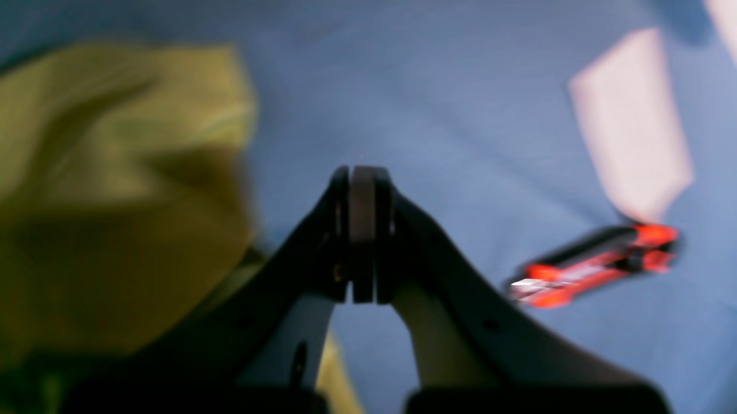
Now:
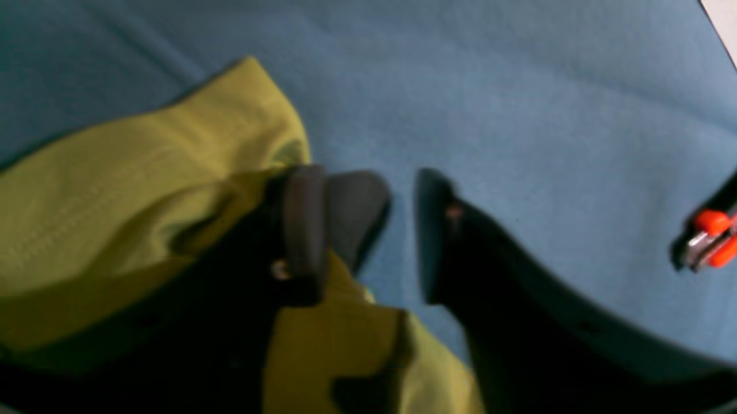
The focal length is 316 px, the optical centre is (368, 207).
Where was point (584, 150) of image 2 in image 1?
[452, 197]
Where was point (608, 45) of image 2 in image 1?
[482, 129]
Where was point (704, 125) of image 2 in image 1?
[543, 203]
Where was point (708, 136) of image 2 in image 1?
[545, 211]
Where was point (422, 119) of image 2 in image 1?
[337, 142]
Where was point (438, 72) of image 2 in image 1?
[356, 112]
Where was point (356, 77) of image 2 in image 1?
[295, 99]
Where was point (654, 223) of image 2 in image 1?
[496, 264]
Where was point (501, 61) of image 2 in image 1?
[404, 118]
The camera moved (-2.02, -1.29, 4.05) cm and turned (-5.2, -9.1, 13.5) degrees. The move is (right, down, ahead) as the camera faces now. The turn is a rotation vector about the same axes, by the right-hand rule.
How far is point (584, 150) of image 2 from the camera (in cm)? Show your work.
Same point in image 1: (452, 197)
Lens distortion: small
Corrected for the turn = (452, 197) rotated by (5.2, 9.1, -13.5) degrees = (501, 140)
Disparity in x = 501 - 584 = -83 px
Pixels from centre = 501 - 368 = 133 px
Depth = (focal length * move right - pixels from centre * move ahead) / disparity = (316 * (-2.02) - 133 * 4.05) / (-83) = (-638.32 - 538.65) / (-83) = -1176.97 / (-83) = 14.2 cm
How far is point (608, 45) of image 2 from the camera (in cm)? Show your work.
Same point in image 1: (482, 129)
Lens distortion: small
Corrected for the turn = (482, 129) rotated by (5.2, 9.1, -13.5) degrees = (519, 58)
Disparity in x = 519 - 608 = -89 px
Pixels from centre = 519 - 368 = 151 px
Depth = (focal length * move right - pixels from centre * move ahead) / disparity = (316 * (-2.02) - 151 * 4.05) / (-89) = (-638.32 - 611.55) / (-89) = -1249.87 / (-89) = 14.0 cm
